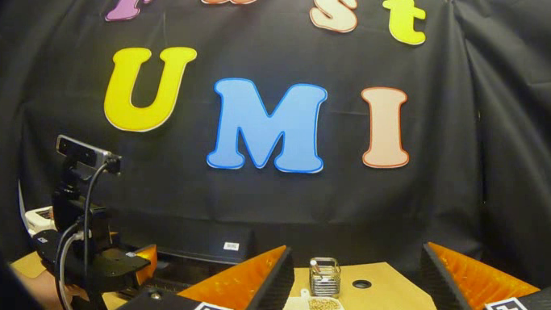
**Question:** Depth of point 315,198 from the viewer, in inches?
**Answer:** Roughly 28.1 in.

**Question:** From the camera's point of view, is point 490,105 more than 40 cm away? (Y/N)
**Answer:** Y

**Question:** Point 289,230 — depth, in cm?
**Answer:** Maybe 70.6 cm.

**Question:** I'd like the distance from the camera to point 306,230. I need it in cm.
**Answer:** The camera is 70.7 cm from point 306,230.

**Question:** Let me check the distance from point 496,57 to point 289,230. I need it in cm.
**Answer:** The distance is about 100.4 cm.

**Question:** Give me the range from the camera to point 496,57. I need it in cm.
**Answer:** It's roughly 62.6 cm from the lens.

